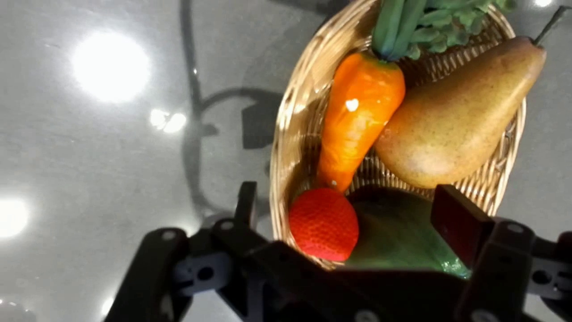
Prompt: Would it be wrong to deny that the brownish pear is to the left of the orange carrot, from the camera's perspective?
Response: No

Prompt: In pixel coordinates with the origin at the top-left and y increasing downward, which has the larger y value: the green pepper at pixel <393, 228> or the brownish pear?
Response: The green pepper

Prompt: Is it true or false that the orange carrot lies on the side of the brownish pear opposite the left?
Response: False

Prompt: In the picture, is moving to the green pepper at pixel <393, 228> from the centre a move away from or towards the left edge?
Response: Away from

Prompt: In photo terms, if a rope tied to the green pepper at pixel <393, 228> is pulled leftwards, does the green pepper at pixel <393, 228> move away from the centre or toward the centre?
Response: Toward the centre

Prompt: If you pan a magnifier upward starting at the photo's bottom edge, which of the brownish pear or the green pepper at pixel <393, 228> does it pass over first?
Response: The green pepper

